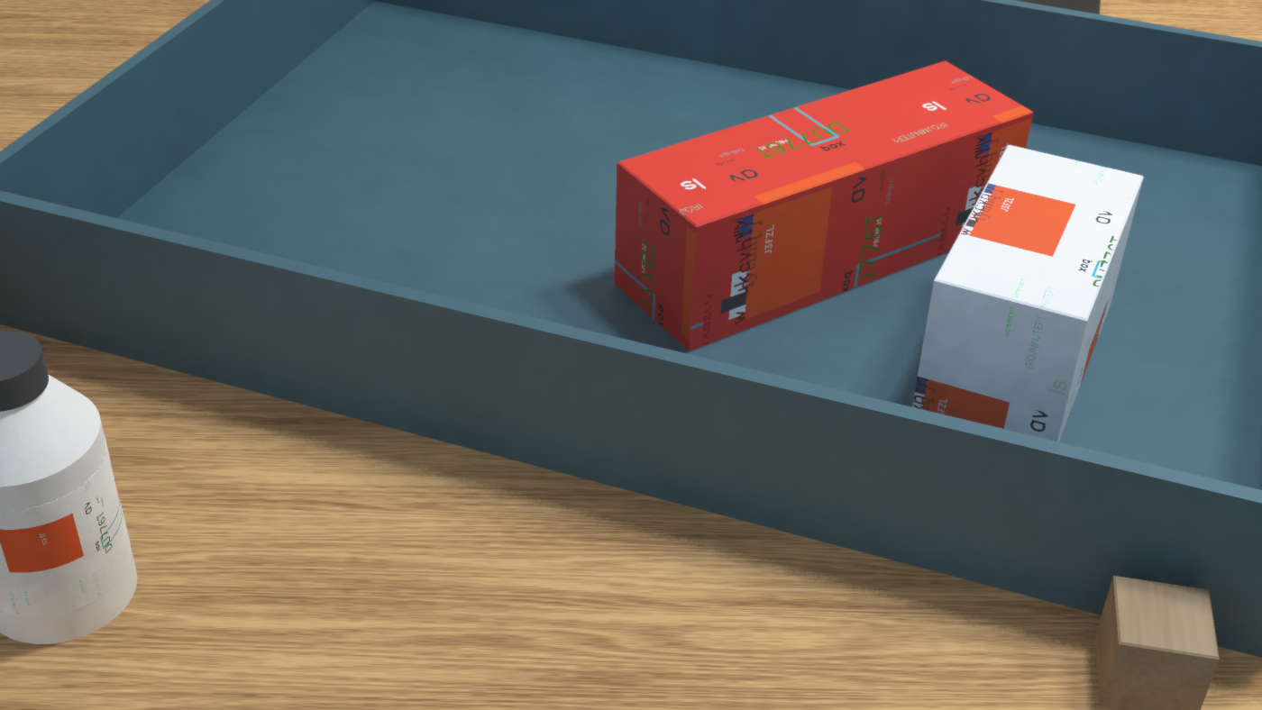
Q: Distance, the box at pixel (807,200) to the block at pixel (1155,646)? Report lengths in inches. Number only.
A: 10.7
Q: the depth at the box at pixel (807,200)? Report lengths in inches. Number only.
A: 29.0
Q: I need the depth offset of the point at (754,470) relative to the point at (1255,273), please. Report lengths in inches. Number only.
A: -6.8
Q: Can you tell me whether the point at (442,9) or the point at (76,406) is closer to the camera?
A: point at (76,406)
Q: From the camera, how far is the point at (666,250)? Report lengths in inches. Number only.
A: 28.9
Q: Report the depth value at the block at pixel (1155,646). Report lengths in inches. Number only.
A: 22.1
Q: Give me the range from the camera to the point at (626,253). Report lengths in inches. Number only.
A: 30.3
